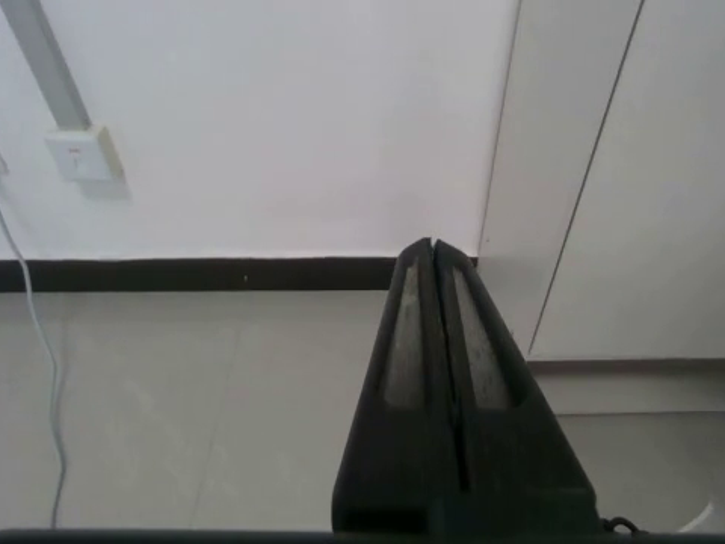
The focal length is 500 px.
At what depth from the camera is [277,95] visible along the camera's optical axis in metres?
0.586

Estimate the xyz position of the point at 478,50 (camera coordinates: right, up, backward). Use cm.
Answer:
(13.0, 24.9, -54.8)

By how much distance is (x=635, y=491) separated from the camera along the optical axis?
0.572 metres

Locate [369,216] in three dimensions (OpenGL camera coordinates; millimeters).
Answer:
(10, 77, -690)

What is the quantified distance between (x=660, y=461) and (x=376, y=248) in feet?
1.544

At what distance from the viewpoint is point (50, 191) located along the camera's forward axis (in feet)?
2.179

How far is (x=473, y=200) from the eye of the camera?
0.674 meters

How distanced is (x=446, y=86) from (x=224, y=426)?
498 mm

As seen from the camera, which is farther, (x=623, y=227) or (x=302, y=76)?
(x=302, y=76)

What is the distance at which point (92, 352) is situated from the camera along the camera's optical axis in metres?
0.704

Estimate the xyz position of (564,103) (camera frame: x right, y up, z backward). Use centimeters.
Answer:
(17.0, 14.2, -40.4)

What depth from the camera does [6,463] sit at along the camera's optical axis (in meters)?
0.606

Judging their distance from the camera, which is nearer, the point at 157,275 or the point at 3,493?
the point at 3,493

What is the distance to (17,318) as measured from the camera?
0.744m

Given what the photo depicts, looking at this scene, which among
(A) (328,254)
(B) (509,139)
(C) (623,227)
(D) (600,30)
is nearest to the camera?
(D) (600,30)

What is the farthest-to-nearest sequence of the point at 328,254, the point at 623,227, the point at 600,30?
the point at 328,254
the point at 623,227
the point at 600,30

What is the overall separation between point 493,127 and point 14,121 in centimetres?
57.4

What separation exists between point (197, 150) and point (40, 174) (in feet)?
0.677

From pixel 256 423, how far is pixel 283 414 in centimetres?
3.5

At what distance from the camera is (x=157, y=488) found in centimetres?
58.1

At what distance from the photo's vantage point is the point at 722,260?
43.4cm

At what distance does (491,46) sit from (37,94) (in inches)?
20.48
